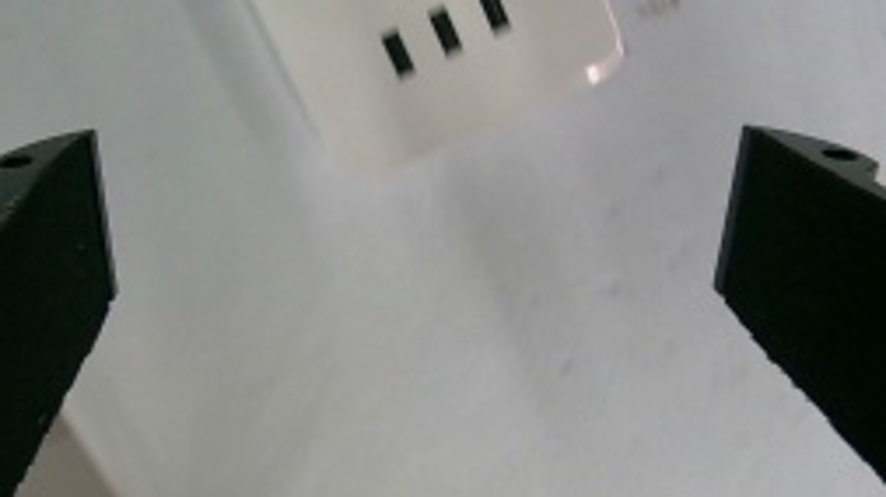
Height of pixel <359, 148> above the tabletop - 3.0 centimetres
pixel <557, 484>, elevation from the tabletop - 0.0 centimetres
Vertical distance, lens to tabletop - 23.6 centimetres
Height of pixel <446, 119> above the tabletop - 2.9 centimetres
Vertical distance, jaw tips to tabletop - 13.1 centimetres
